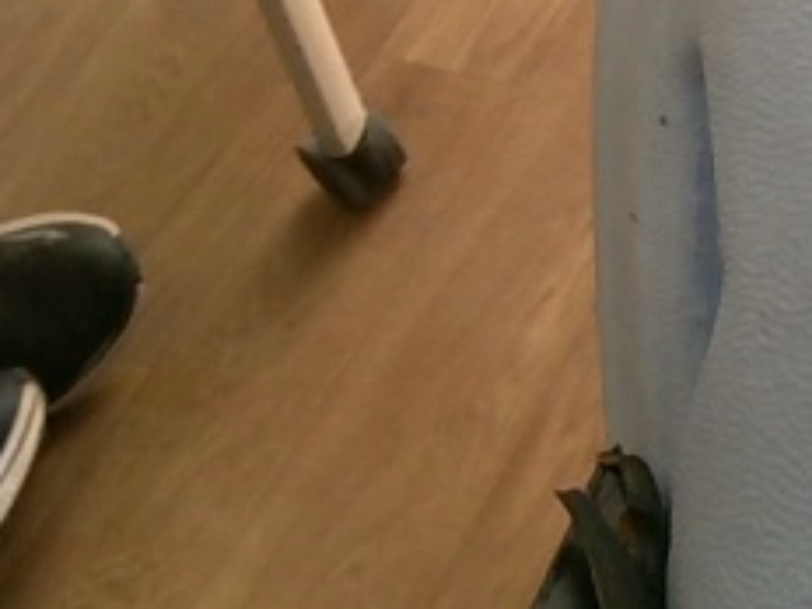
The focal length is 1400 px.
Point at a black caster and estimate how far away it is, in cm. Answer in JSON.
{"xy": [358, 176], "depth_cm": 72.1}
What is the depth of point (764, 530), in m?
0.071
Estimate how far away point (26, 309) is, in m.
0.685
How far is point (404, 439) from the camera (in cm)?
68.1
